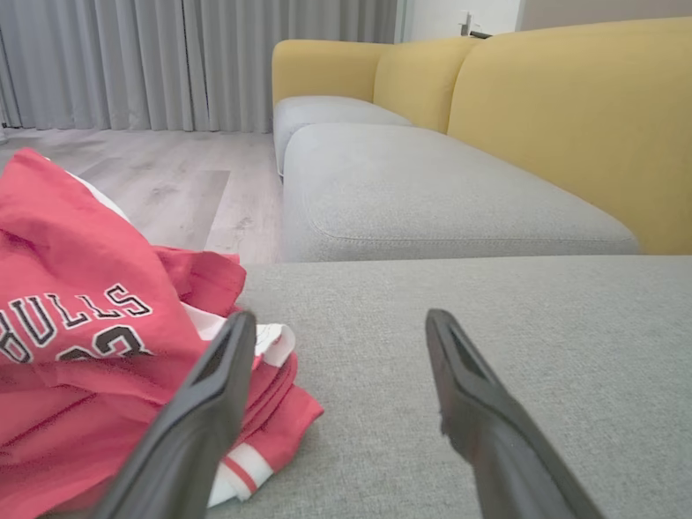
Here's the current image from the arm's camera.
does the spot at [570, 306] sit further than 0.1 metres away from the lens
Yep
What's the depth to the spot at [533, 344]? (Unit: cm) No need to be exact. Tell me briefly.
The distance between the lens and the spot at [533, 344] is 29 centimetres.
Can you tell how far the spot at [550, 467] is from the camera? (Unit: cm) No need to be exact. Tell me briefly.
Along the camera's viewing axis, the spot at [550, 467] is 6 centimetres out.
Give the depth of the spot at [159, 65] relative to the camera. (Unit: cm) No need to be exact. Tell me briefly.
The estimated depth of the spot at [159, 65] from the camera is 322 centimetres.
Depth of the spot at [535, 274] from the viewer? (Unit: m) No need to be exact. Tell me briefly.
Along the camera's viewing axis, the spot at [535, 274] is 0.41 metres out.
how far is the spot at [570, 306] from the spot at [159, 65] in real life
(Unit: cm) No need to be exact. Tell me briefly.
As the crow flies, the spot at [159, 65] to the spot at [570, 306] is 358 centimetres.
